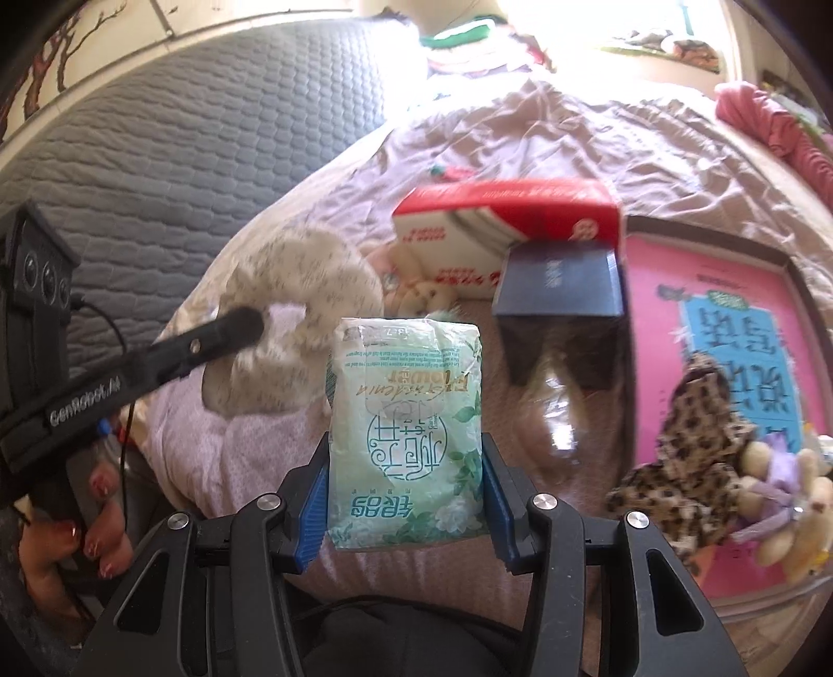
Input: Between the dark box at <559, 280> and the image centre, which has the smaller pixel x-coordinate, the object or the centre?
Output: The centre
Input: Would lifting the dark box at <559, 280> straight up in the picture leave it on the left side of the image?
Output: No
